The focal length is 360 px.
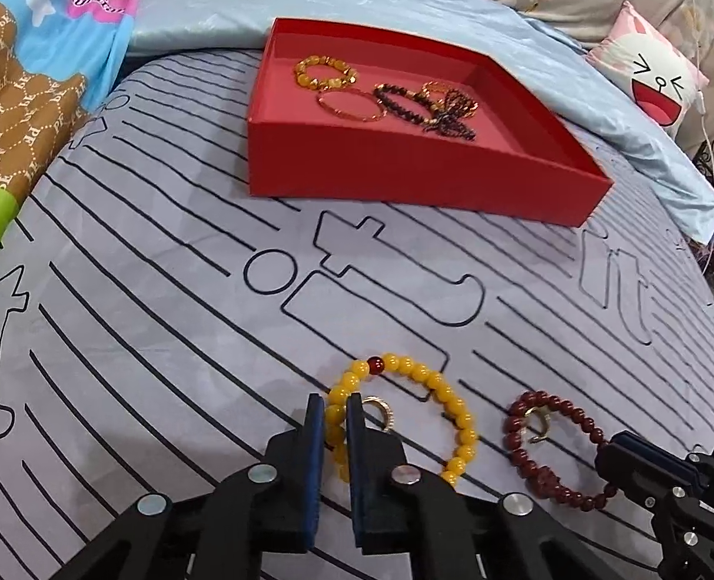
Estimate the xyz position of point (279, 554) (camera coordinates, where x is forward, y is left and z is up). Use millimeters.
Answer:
(100, 26, -93)

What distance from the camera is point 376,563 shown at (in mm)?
104

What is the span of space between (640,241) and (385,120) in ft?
0.867

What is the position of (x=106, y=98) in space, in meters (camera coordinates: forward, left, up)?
(0.246, 0.231, 0.186)

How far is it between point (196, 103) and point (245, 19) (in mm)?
143

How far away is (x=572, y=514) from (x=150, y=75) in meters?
0.460

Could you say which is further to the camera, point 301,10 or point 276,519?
point 301,10

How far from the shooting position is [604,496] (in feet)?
0.414

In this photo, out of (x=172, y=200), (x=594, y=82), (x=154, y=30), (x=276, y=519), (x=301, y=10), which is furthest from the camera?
(x=594, y=82)

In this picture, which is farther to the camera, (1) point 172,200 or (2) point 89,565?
(1) point 172,200

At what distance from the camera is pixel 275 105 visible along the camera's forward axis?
0.823 feet

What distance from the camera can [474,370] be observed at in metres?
0.159

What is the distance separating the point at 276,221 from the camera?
0.602 feet

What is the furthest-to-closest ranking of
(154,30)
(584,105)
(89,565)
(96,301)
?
(584,105) > (154,30) > (96,301) > (89,565)

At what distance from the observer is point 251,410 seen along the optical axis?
12.8 cm

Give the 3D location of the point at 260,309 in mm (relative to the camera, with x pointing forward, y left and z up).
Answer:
(153, 42, -8)

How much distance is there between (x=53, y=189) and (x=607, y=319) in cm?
37.1

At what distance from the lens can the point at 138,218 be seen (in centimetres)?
16.7

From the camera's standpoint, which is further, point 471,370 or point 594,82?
point 594,82

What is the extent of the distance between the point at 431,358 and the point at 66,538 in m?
0.174

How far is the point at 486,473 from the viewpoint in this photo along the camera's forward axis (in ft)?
0.433

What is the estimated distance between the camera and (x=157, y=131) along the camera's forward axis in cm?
21.2

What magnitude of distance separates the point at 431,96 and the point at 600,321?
25.5 centimetres
